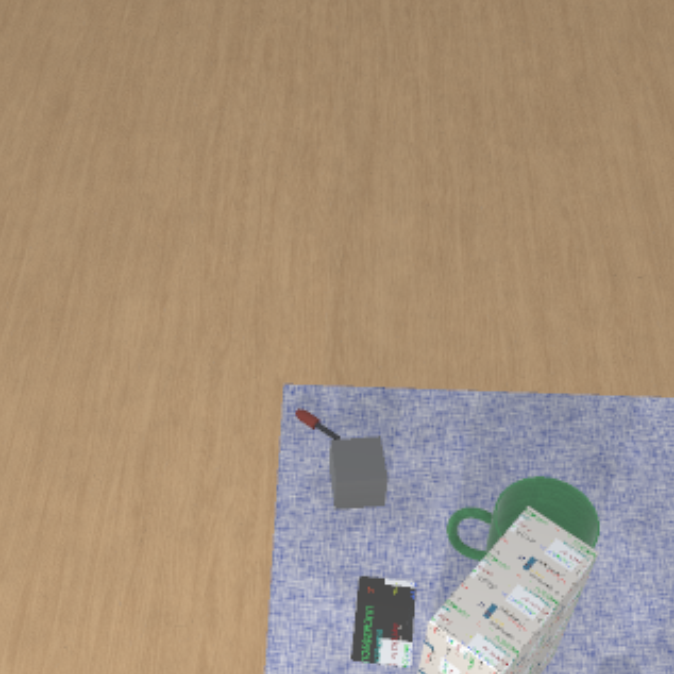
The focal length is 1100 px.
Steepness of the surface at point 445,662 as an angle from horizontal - 90 deg
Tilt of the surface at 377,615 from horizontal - 0 deg
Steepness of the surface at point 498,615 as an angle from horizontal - 0 deg
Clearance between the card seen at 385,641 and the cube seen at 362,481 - 3 inches
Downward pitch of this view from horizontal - 50 deg
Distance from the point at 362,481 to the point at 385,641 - 6 inches
